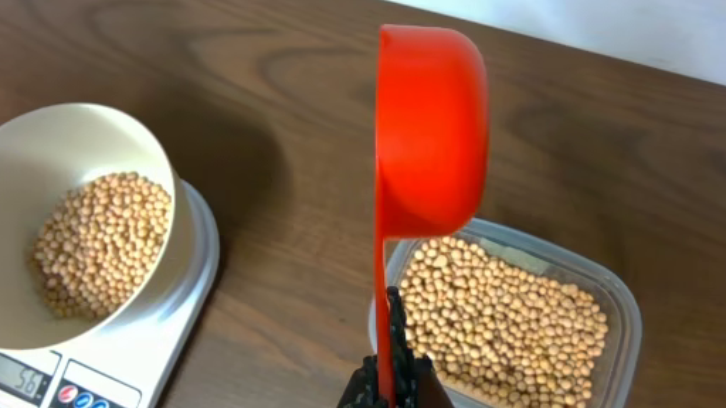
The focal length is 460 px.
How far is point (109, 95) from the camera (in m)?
0.439
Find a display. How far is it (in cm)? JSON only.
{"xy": [4, 369], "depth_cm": 35.2}
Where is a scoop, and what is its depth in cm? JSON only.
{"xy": [430, 106], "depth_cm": 10.7}
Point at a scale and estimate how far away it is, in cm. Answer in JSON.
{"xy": [74, 394], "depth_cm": 34.1}
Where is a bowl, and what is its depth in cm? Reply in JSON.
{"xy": [67, 143], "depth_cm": 33.9}
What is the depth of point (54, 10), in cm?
47.5
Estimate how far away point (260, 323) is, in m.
0.365
